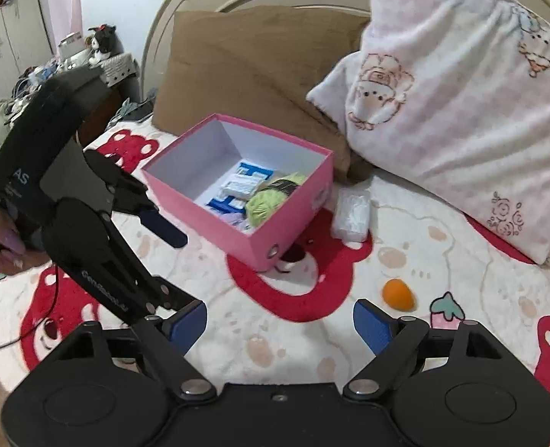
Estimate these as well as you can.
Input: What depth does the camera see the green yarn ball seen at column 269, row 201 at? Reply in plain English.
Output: That's 40.9cm.
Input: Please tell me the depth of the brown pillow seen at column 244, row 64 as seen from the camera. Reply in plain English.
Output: About 52.8cm from the camera.
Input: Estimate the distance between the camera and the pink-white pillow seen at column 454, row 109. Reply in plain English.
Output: 34.4cm or so.
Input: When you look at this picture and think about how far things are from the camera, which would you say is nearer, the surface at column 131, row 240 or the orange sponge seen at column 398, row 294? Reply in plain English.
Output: The orange sponge seen at column 398, row 294 is in front.
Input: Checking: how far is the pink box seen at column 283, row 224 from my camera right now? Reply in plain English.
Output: That's 40.3cm.
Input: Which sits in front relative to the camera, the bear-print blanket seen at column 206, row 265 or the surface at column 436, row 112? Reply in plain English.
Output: It's the surface at column 436, row 112.
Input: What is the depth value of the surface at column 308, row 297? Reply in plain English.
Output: Close to 40.2cm.
